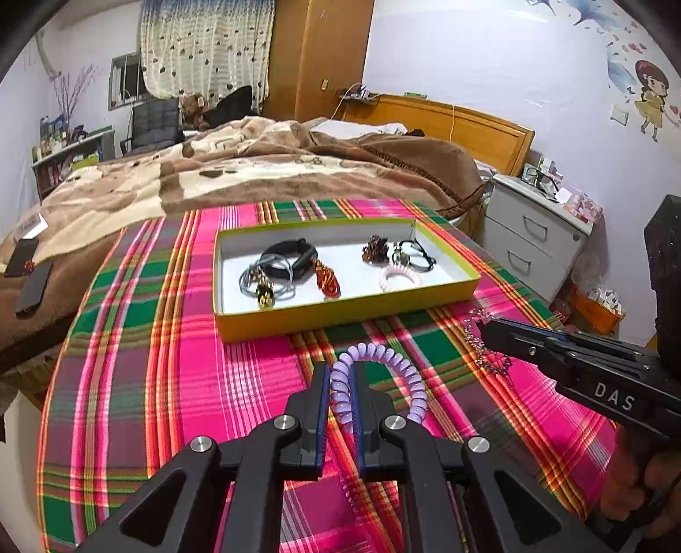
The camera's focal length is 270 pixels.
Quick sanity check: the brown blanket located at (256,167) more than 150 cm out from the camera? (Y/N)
N
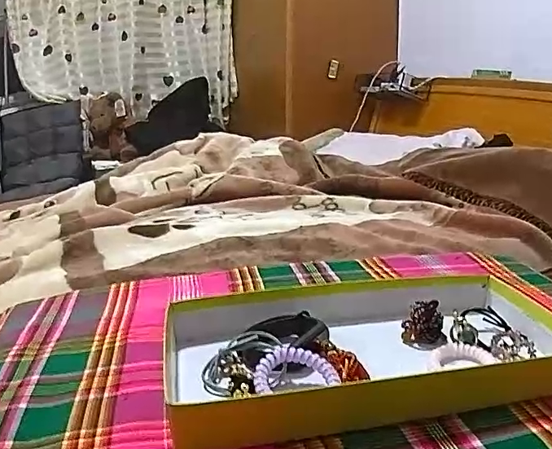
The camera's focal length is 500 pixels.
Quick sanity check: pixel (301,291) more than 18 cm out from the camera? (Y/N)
Y
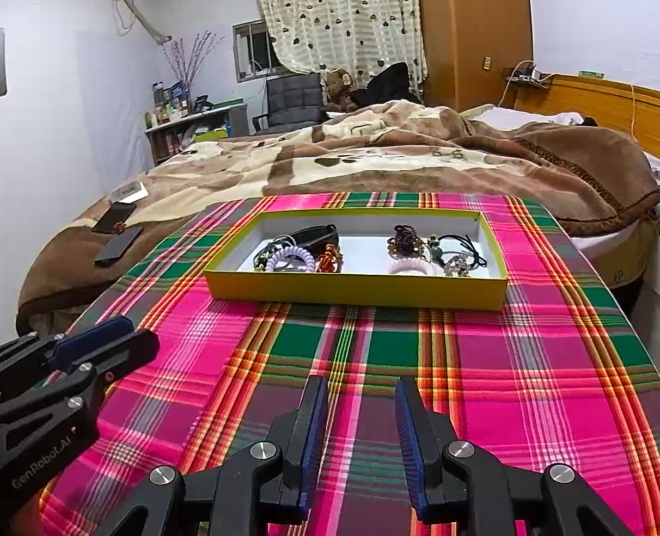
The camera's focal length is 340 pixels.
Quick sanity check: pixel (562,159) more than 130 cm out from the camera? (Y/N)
N
